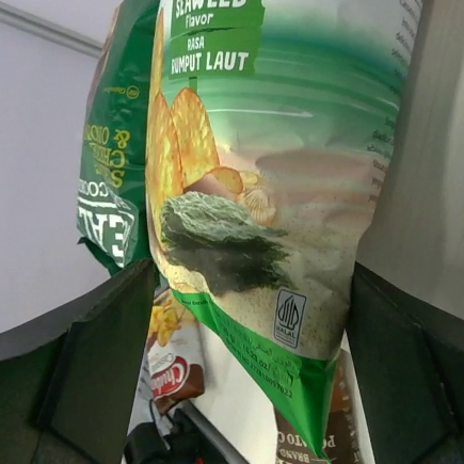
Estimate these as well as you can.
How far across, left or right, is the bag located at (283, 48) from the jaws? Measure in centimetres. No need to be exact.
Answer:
My estimate is 1 cm right.
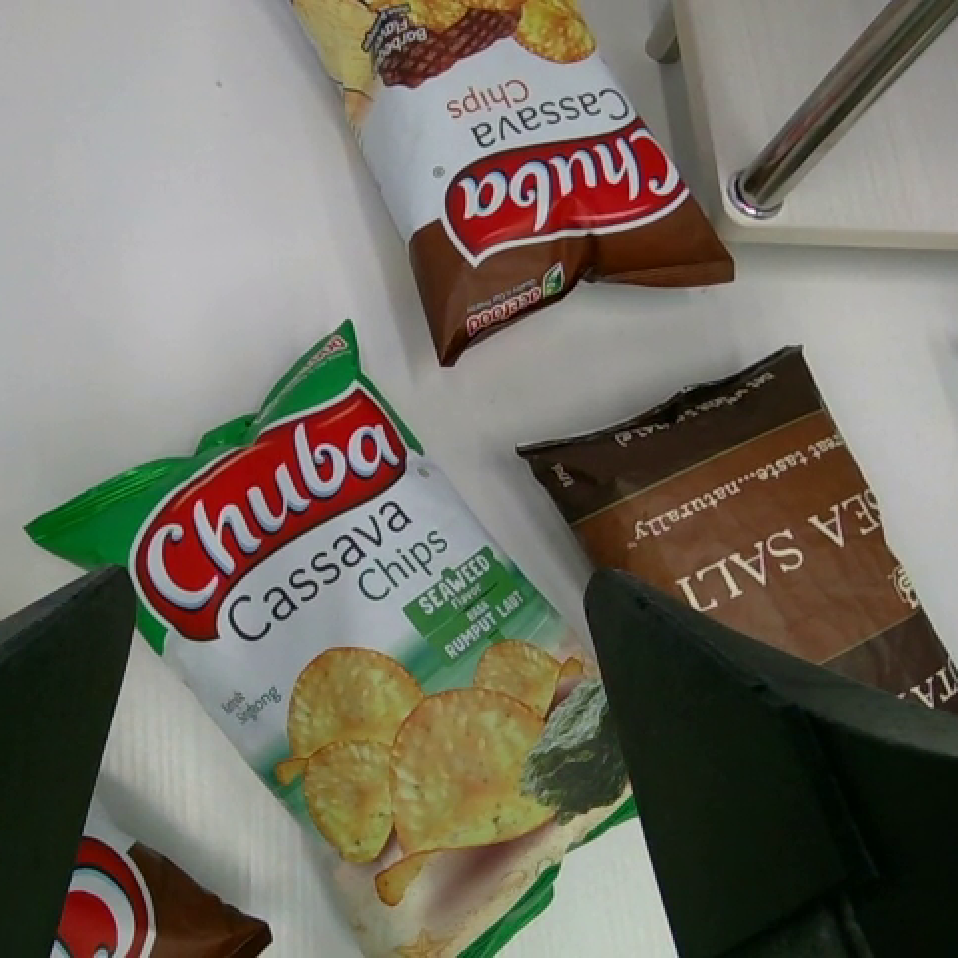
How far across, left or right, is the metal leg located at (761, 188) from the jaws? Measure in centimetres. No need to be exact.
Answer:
My estimate is 20 cm right.
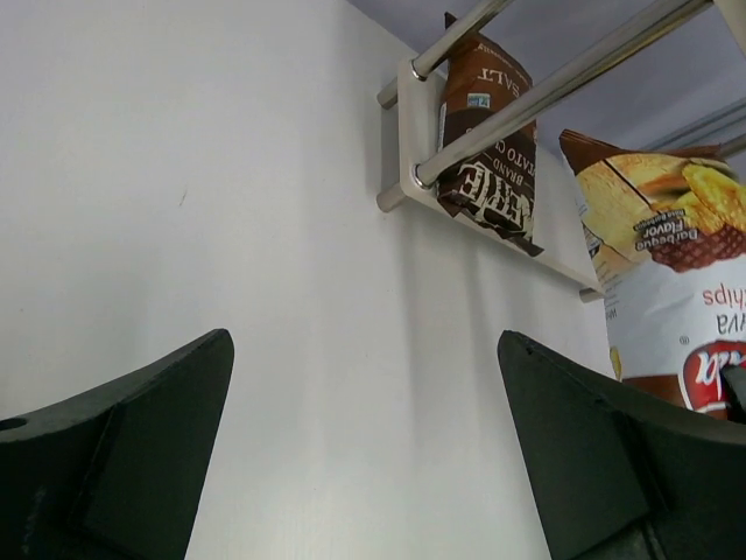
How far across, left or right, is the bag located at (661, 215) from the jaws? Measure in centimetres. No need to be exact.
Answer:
My estimate is 21 cm right.
